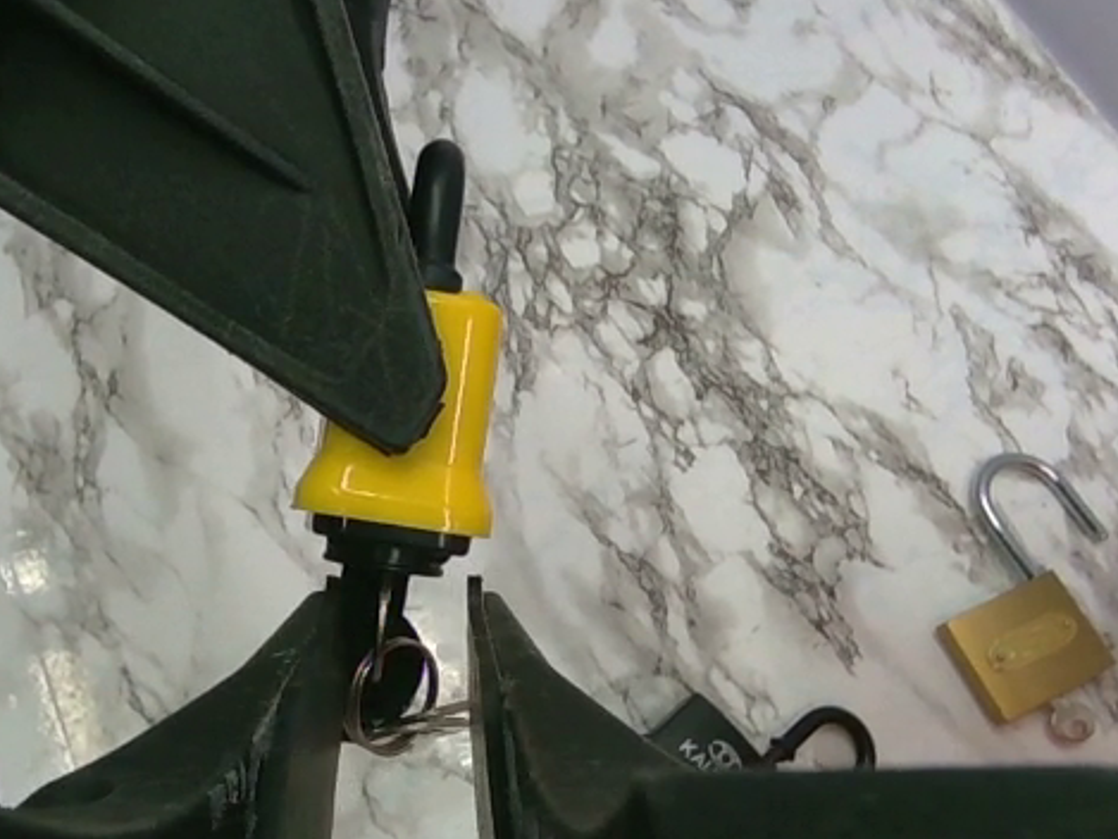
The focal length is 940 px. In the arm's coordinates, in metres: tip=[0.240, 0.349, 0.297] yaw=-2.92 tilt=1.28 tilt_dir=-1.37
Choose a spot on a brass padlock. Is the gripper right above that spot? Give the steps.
Brass padlock: at (1026, 647)
Spot straight below the gripper: (404, 614)
Error right in the picture ~ 0.292 m
Error up in the picture ~ 0.059 m, after correcting for the viewing angle (in raw pixels, the point is below the landing spot)
Picture right, in the arm's axes = (cos(yaw), sin(yaw)) = (cos(-2.92), sin(-2.92)) = (-0.976, -0.220)
Picture up, in the arm's axes = (-sin(yaw), cos(yaw)) = (0.220, -0.976)
Move = error right * picture right + error up * picture up = 0.292 * (-0.976, -0.220) + 0.059 * (0.220, -0.976) = (-0.272, -0.122) m
Goal = tip + move = (0.240, 0.349) + (-0.272, -0.122) = (-0.032, 0.227) m
Length of the move = sqrt((-0.272)**2 + (-0.122)**2) = 0.298 m
Lined up (within 0.02 m)? 0.298 >= 0.02, so no
